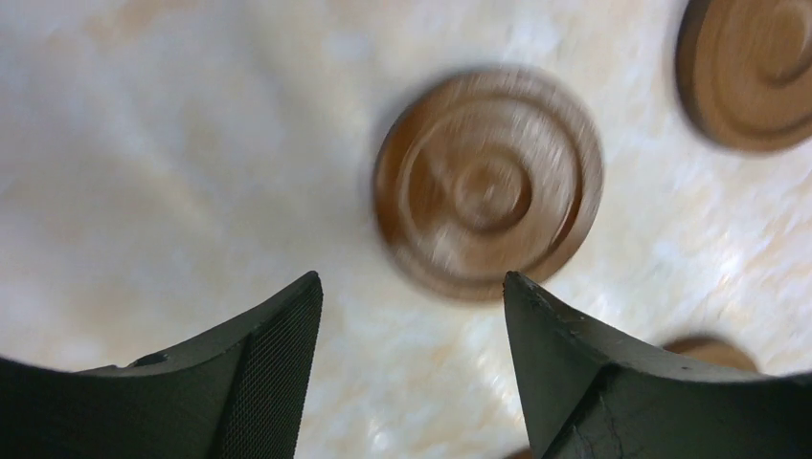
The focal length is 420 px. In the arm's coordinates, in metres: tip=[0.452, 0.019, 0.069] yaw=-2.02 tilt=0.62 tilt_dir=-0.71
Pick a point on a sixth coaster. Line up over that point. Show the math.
Sixth coaster: at (752, 67)
Going straight down, the gripper lands at: (395, 246)
Error right in the picture ≈ 0.171 m
Error up in the picture ≈ 0.080 m
Picture right, in the arm's axes = (cos(yaw), sin(yaw)) = (cos(-2.02), sin(-2.02)) = (-0.434, -0.901)
Picture up, in the arm's axes = (-sin(yaw), cos(yaw)) = (0.901, -0.434)
Move = error right × picture right + error up × picture up = 0.171 × (-0.434, -0.901) + 0.080 × (0.901, -0.434) = (-0.002, -0.189) m
New position = tip + move = (0.452, 0.019) + (-0.002, -0.189) = (0.450, -0.170) m
Distance to move = √((-0.002)² + (-0.189)²) = 0.189 m
Lined up already (within 0.02 m)? 0.189 ≥ 0.02, so no
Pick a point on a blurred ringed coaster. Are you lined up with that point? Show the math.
Blurred ringed coaster: at (488, 183)
Going straight down, the gripper lands at: (395, 246)
Error right in the picture ≈ 0.043 m
Error up in the picture ≈ 0.028 m
Picture right, in the arm's axes = (cos(yaw), sin(yaw)) = (cos(-2.02), sin(-2.02)) = (-0.434, -0.901)
Picture up, in the arm's axes = (-sin(yaw), cos(yaw)) = (0.901, -0.434)
Move = error right × picture right + error up × picture up = 0.043 × (-0.434, -0.901) + 0.028 × (0.901, -0.434) = (0.007, -0.051) m
New position = tip + move = (0.452, 0.019) + (0.007, -0.051) = (0.459, -0.032) m
Distance to move = √(0.007² + (-0.051)²) = 0.051 m
Lined up (within 0.02 m)? 0.051 ≥ 0.02, so no
